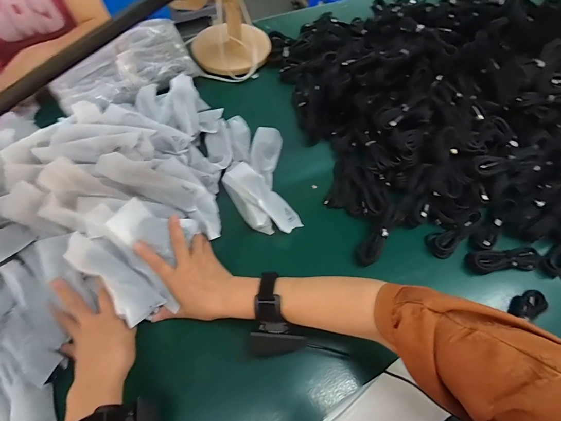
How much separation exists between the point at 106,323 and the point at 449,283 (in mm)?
505

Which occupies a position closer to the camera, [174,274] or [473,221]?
[174,274]

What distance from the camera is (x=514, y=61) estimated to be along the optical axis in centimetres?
54.1

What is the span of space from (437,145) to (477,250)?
0.18m

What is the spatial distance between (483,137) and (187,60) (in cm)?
61.3

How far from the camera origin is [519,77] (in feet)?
1.77

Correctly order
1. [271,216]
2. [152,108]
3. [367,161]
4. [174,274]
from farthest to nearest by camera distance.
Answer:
1. [152,108]
2. [367,161]
3. [271,216]
4. [174,274]

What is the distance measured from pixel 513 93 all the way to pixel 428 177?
0.23 m

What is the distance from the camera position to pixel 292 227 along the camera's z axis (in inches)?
19.80

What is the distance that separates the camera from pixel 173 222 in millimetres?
465

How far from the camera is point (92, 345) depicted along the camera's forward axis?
1.198 feet

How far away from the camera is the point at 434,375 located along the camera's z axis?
0.932 ft

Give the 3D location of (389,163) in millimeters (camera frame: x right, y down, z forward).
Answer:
(192, -82, 533)

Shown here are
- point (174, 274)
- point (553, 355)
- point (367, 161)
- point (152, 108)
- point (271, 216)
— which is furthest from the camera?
point (152, 108)

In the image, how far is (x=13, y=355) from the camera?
14.65 inches

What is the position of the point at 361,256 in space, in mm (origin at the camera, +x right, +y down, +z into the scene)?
(132, 75, 495)

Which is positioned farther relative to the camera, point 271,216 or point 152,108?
point 152,108

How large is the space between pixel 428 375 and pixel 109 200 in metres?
0.45

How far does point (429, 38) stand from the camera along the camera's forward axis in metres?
0.61

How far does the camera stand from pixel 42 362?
0.39m

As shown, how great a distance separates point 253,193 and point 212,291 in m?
0.18

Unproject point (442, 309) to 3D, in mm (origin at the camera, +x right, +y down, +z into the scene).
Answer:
(153, 94, 286)

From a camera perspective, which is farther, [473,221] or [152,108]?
[152,108]
